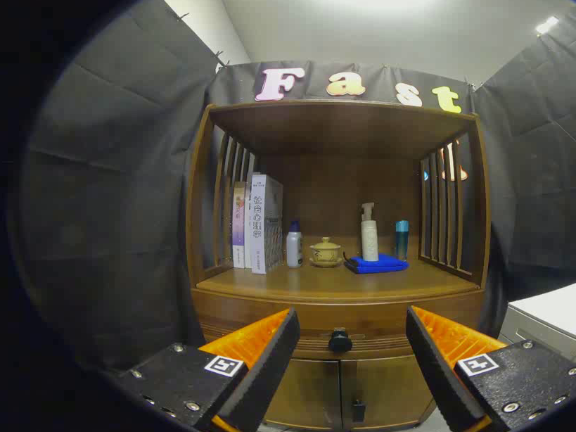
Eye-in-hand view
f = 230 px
Prompt: Which of the blue cloth located at (x=377, y=265) or the pump bottle located at (x=369, y=233) is the shorter distance from the camera?
Response: the blue cloth

Prompt: Depth estimate for the small white bottle located at (x=293, y=245), please.
Response: approx. 56.5 centimetres

Prompt: i need the depth for the lidded yellow cup located at (x=325, y=252)
Response: approx. 56.2 centimetres

Prompt: 80 centimetres: is the countertop stand books located at (x=260, y=223) farther than that from the camera? True or false?
Response: false

Prompt: Tell me the distance from the viewpoint to the black round knob located at (x=340, y=340).
Response: approx. 28.3 centimetres

Prompt: As seen in the photo, which lies farther from the camera: point (x=511, y=167) or point (x=191, y=117)?
Response: point (x=191, y=117)

